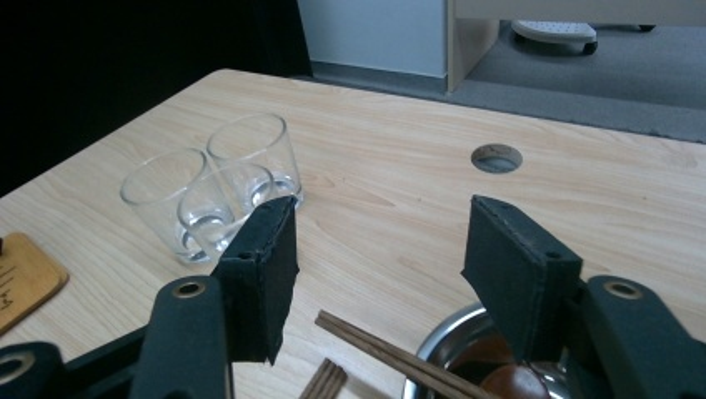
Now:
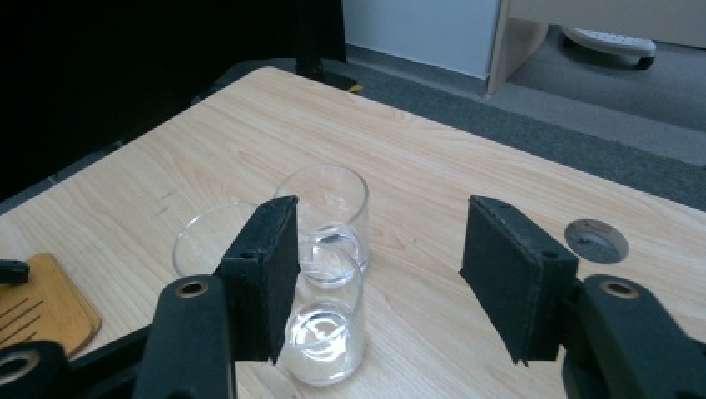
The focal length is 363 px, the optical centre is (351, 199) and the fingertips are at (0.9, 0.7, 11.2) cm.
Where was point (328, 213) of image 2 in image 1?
[264, 167]
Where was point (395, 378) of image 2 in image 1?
[321, 277]
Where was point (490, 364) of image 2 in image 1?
[401, 257]
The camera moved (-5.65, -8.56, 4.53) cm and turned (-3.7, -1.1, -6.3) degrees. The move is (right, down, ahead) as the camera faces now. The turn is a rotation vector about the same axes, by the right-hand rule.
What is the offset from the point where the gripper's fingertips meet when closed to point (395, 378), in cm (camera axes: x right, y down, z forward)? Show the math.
In image 1: (321, 277)
Lens distortion: small
With the camera's turn undone = (321, 277) rotated by (3.7, 1.1, 6.3) degrees = (321, 249)
Shift in y = 249 - 378 = -129 px
Pixels from centre = 249 - 199 = 50 px
Depth = (focal length * move down - pixels from centre * move ahead) / shift = (363 * (-8.56) - 50 * 4.53) / (-129) = (-3107.28 - 226.5) / (-129) = -3333.78 / (-129) = 25.8 cm
Right of the camera = (x - centre x) * depth / focal length = (395 - 351) * 25.8 / 363 = 3.1 cm
Down from the camera = (y - centre y) * depth / focal length = (378 - 199) * 25.8 / 363 = 12.7 cm
From the fingertips = (right, down, depth) - fingertips = (3.1, 12.7, 25.8) - (0.9, 0.7, 11.2) = (2.2, 12.0, 14.6) cm
Between the fingers? no
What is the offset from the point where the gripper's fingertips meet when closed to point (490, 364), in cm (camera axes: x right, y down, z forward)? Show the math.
In image 1: (401, 257)
Lens distortion: small
With the camera's turn undone = (401, 257) rotated by (3.7, 1.1, 6.3) degrees = (402, 239)
Shift in y = 239 - 364 = -125 px
Pixels from centre = 239 - 199 = 40 px
Depth = (focal length * move down - pixels from centre * move ahead) / shift = (363 * (-8.56) - 40 * 4.53) / (-125) = (-3107.28 - 181.2) / (-125) = -3288.48 / (-125) = 26.3 cm
Right of the camera = (x - centre x) * depth / focal length = (490 - 351) * 26.3 / 363 = 10.1 cm
Down from the camera = (y - centre y) * depth / focal length = (364 - 199) * 26.3 / 363 = 12.0 cm
From the fingertips = (right, down, depth) - fingertips = (10.1, 12.0, 26.3) - (0.9, 0.7, 11.2) = (9.2, 11.3, 15.1) cm
Between the fingers? no
